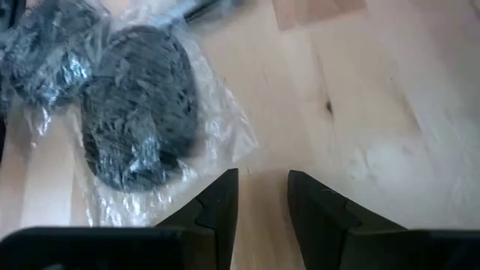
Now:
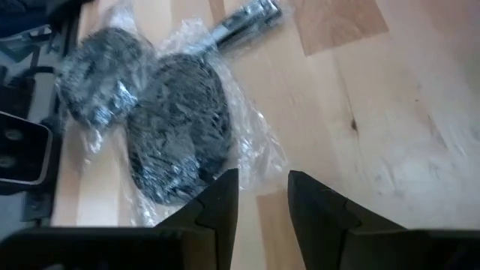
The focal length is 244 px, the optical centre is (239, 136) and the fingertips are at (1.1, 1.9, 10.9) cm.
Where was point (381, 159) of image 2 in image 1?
[355, 142]
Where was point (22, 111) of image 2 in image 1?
out of view
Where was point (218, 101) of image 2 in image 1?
[184, 77]
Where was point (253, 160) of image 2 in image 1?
[220, 141]
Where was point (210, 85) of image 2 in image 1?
[175, 60]
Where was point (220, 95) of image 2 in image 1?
[185, 71]
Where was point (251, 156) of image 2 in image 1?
[218, 136]
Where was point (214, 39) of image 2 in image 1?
[182, 10]
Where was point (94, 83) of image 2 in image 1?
[41, 54]
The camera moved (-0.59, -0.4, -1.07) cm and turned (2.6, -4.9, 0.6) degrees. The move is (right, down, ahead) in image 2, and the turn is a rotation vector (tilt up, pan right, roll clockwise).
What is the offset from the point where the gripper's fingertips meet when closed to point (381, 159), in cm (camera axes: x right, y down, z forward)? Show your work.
In image 1: (355, 142)
Lens distortion: small
Corrected for the turn = (355, 142) rotated by (-2.6, 4.9, -0.6) degrees = (382, 152)
Shift in y = 152 - 159 = -7 px, too small to triangulate
Estimated depth ≈ 11.3 cm
Right of the camera = (x - centre x) * depth / focal length = (381 - 239) * 11.3 / 244 = 6.6 cm
Down from the camera = (y - centre y) * depth / focal length = (159 - 136) * 11.3 / 244 = 1.1 cm
Offset = (right, down, depth) - fingertips = (6.6, 1.1, 11.3) - (1.1, 1.9, 10.9) = (5.5, -0.8, 0.4) cm
Is that point where the fingertips would close? no
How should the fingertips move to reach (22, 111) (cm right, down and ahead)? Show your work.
In image 1: out of view, so can't triangulate
Estimated depth ≈ 17.0 cm
Right of the camera ≈ -15.4 cm
Down from the camera ≈ -1.8 cm
Offset = (right, down, depth) - fingertips = (-15.4, -1.8, 17.0) - (1.1, 1.9, 10.9) = (-16.5, -3.7, 6.1) cm
Is that point where the fingertips would close? no
